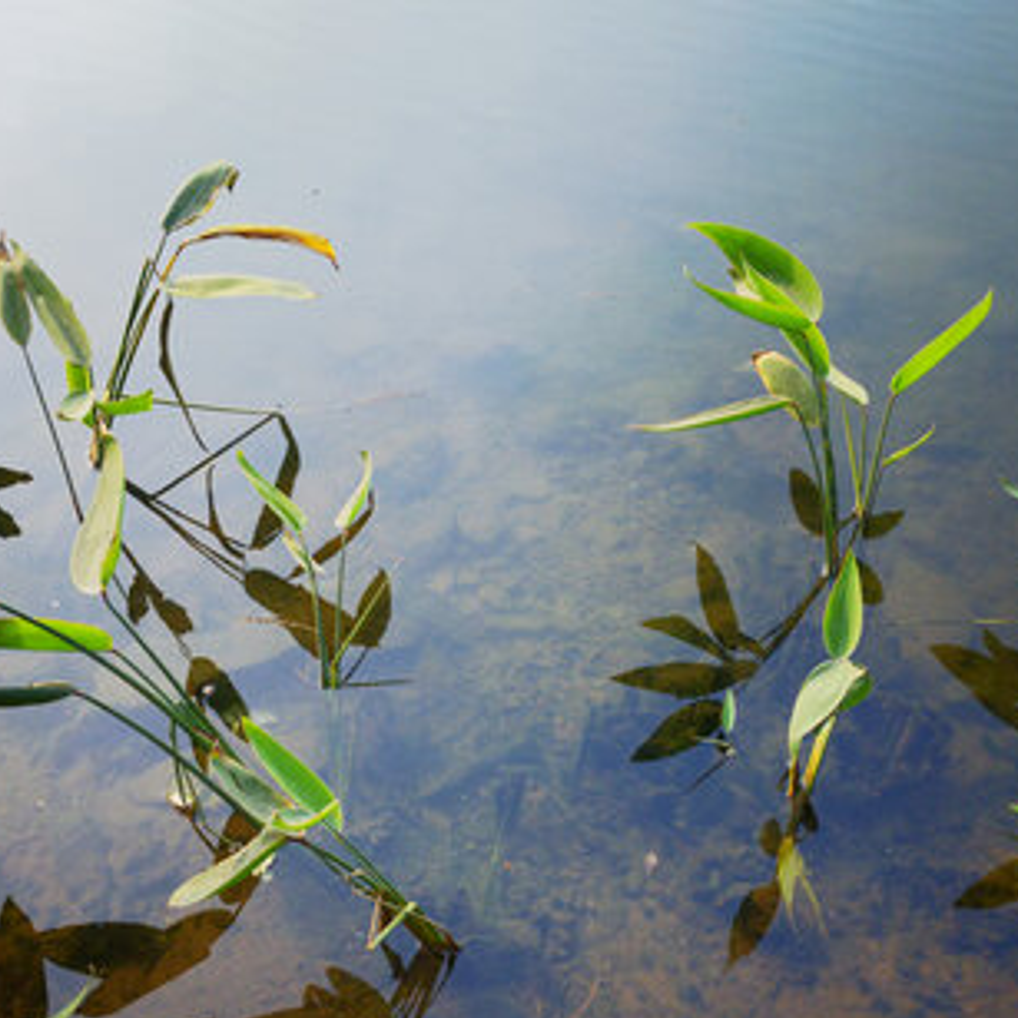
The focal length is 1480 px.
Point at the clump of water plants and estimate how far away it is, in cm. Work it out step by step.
Location: (817, 376)
Edges: (717, 223), (873, 509)
Apparent size = √((873 - 717)² + (509 - 223)²) = 326 px
True size ≈ 31.3 cm
Distance from the camera = focal length · true size / apparent size = 1480 · 31.3 / 326 = 142.1 cm
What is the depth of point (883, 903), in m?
1.275
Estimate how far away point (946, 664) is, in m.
1.473
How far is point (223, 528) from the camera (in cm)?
169.9
